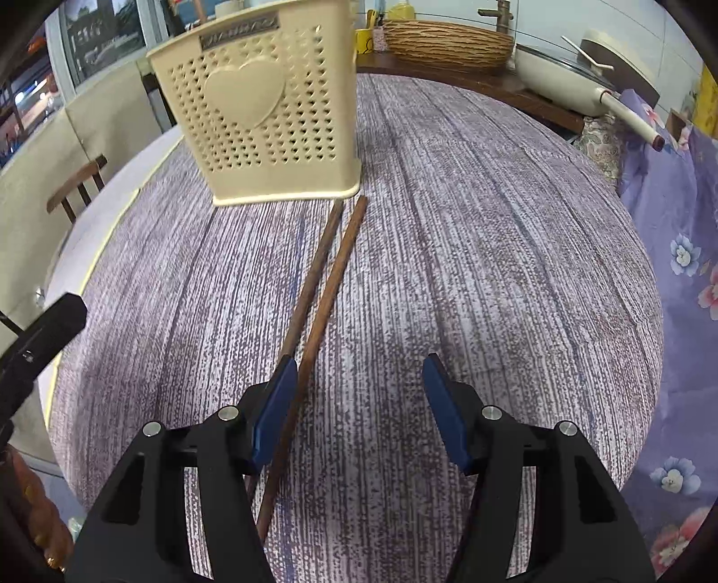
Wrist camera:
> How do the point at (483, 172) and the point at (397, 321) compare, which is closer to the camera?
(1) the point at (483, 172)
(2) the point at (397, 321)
2
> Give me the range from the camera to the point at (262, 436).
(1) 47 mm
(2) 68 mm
2
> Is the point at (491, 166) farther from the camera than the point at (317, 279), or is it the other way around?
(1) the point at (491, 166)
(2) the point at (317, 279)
1
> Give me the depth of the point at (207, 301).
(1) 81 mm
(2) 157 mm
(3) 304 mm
2
